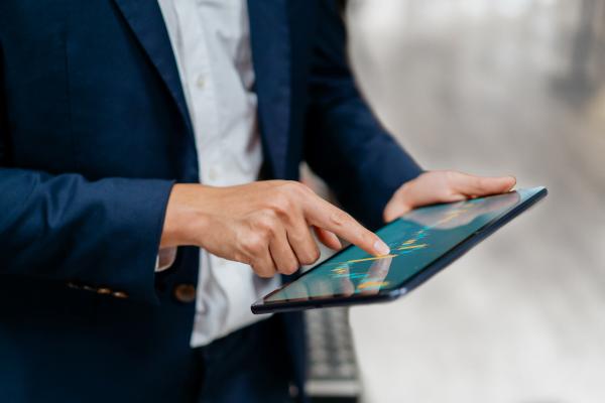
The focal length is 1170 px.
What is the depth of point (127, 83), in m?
1.120
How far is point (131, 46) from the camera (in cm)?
111.1
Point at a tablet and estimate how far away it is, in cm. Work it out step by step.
Position in the image: (405, 256)
Endpoints: (254, 312), (547, 191)
Apparent size = sqrt((547 - 254)^2 + (312 - 191)^2) = 317 px
Physical size ≈ 26.5 cm
Depth = focal length * physical size / apparent size = 1170 * 26.5 / 317 = 97.8 cm
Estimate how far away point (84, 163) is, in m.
1.127
